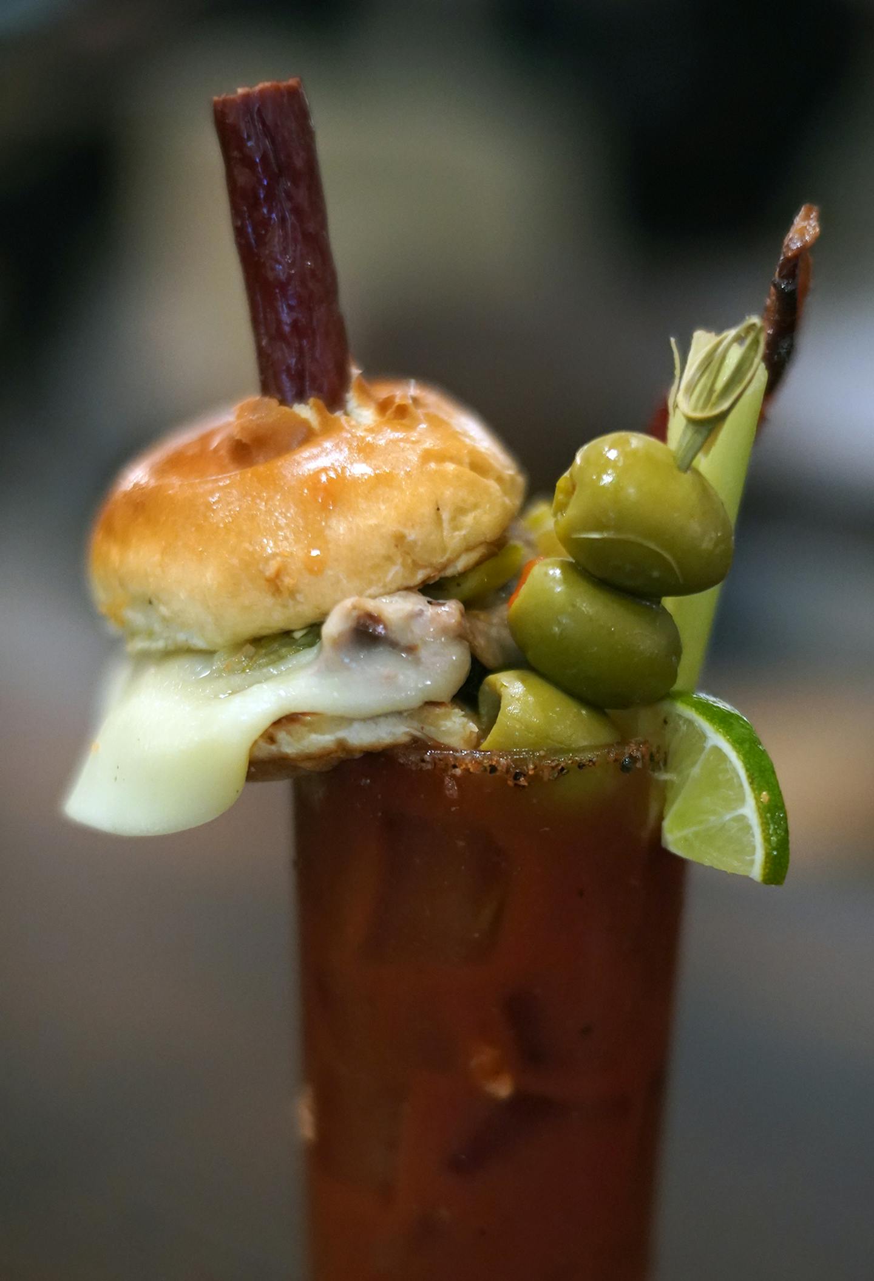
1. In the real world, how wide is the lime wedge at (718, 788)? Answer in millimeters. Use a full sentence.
The width across the lime wedge at (718, 788) works out to 20 millimeters.
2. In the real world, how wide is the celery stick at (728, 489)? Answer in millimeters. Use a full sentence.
The width across the celery stick at (728, 489) works out to 16 millimeters.
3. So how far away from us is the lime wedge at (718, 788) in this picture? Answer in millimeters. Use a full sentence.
From the lens, the lime wedge at (718, 788) is about 292 millimeters away.
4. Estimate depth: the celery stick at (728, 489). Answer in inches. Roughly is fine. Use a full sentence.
From where the picture was taken, the celery stick at (728, 489) is about 12 inches away.
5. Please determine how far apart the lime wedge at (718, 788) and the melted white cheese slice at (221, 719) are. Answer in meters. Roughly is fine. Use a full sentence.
The lime wedge at (718, 788) and the melted white cheese slice at (221, 719) sit about 0.08 meters from each other.
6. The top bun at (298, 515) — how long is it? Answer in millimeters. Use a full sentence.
The actual length of the top bun at (298, 515) is close to 71 millimeters.
